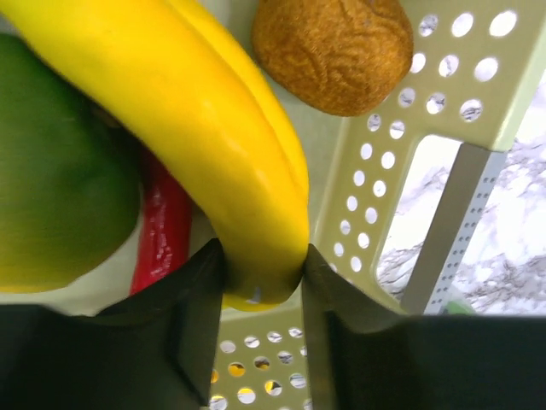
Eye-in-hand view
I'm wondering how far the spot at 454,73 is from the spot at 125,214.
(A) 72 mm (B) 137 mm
(B)

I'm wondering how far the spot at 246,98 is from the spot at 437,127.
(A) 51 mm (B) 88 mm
(B)

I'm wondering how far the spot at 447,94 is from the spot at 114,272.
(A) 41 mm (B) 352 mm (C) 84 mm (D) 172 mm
(D)

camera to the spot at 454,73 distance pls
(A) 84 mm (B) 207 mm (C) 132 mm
(C)

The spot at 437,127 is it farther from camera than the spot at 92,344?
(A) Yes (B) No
(A)

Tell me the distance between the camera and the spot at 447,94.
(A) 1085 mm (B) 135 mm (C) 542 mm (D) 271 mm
(B)

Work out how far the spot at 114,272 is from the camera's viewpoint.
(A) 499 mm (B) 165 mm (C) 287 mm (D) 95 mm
(B)

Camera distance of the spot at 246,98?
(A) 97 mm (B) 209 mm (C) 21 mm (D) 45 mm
(A)

